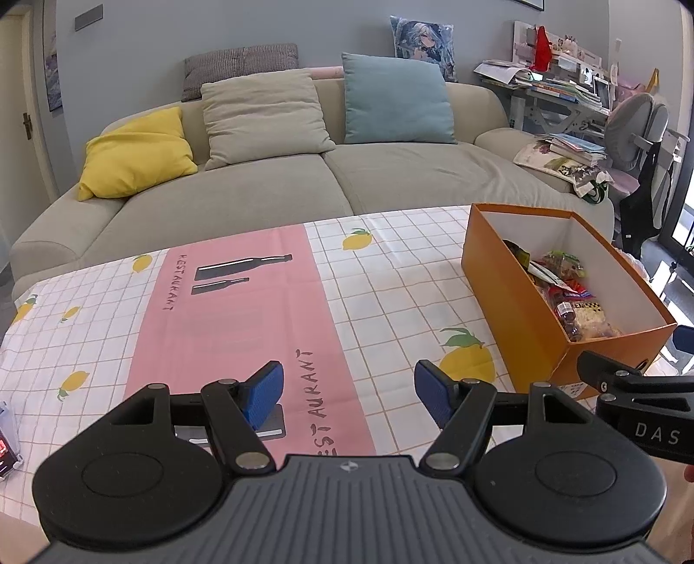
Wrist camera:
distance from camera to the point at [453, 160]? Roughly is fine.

Approx. 937 mm

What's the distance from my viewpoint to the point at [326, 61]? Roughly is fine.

Approx. 1186 mm

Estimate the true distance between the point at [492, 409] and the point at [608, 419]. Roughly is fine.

Approx. 72 mm

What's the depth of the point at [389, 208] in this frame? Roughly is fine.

Approx. 721 mm

